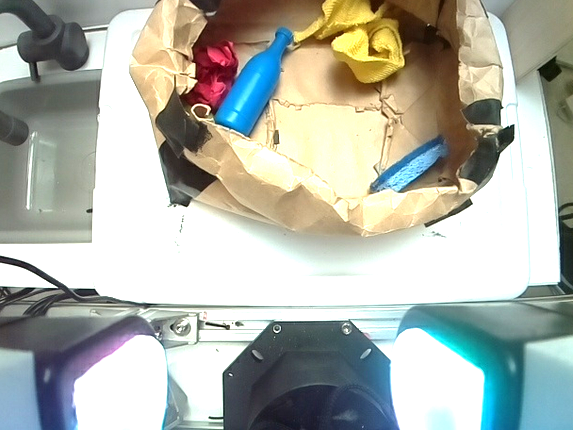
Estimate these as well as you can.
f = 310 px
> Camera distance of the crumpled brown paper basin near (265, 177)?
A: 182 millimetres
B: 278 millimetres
A
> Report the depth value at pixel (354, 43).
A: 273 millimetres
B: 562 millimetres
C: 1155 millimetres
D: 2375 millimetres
A
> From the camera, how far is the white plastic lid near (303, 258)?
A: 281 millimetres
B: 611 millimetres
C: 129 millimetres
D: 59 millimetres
A
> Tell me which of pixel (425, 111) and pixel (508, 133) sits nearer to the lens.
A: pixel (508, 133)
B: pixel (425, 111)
A
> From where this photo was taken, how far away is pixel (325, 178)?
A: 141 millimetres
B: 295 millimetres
B
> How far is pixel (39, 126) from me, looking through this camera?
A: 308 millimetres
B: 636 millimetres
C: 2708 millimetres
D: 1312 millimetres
A
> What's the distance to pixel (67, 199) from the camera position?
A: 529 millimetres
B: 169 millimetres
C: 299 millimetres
C
